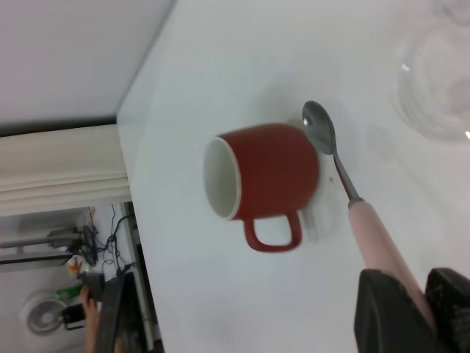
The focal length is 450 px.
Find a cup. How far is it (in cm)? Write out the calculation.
Position in the image: (261, 173)
Opposite edges: (261, 125), (261, 251)
Size in pixels = 251 − 125 = 126 px
Real size ≈ 11.5 cm
Distance = focal length × real size ÷ size in pixels = 450 × 11.5 ÷ 126 = 41.1 cm
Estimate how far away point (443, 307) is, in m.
0.116
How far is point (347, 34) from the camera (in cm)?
36.9
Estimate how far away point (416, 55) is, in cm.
31.5
